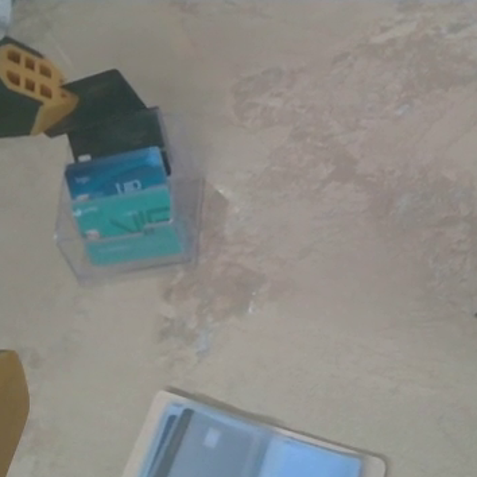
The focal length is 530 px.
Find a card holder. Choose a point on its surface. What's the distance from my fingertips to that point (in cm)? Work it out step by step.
Where the fingertips would meet: at (289, 376), depth ≈ 9.4 cm
Card holder: at (248, 472), depth ≈ 32.2 cm
Ahead = object depth - fingertip depth = 32.2 - 9.4 = 22.8 cm
Right of the fingertips ≈ -2.3 cm
Down from the fingertips ≈ 14.1 cm
Total distance = √(ahead² + right² + down²) = √(22.8² + (-2.3)² + 14.1²) = 26.9 cm
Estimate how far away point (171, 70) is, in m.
0.592
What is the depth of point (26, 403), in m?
0.097
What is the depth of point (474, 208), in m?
0.394
